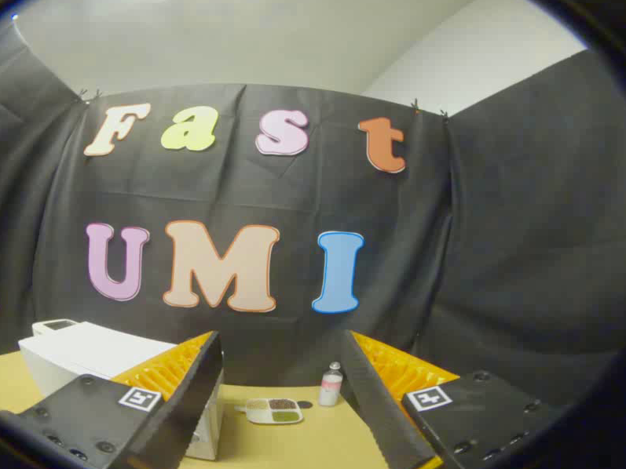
Which is nearer to us in this shot, point x=119, y=357 or point x=432, y=63? point x=119, y=357
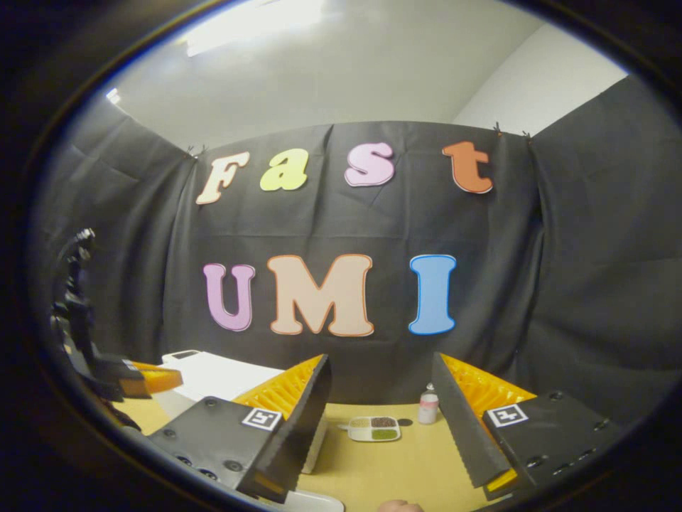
Which is nearer to us in this shot, point x=537, y=244 or point x=294, y=410? point x=294, y=410
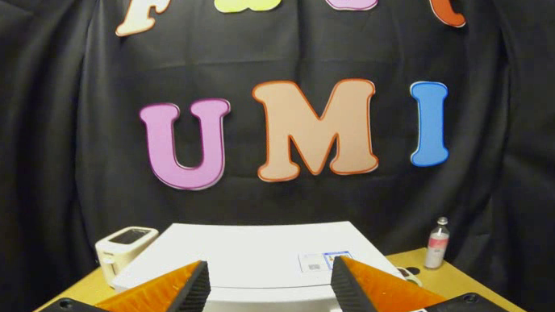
Which is nearer to us in this shot, point x=280, y=308 or point x=197, y=205? point x=280, y=308
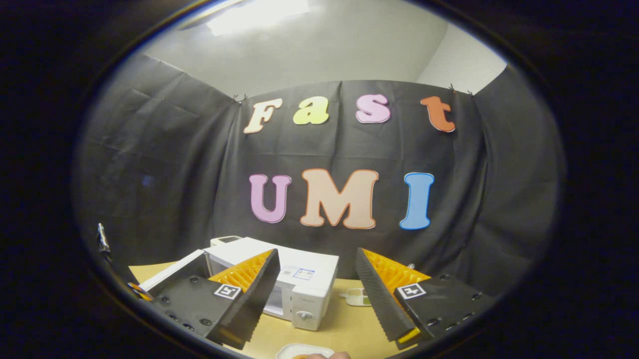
Which is nearer to us in this shot, point x=389, y=201 or point x=290, y=269? point x=290, y=269
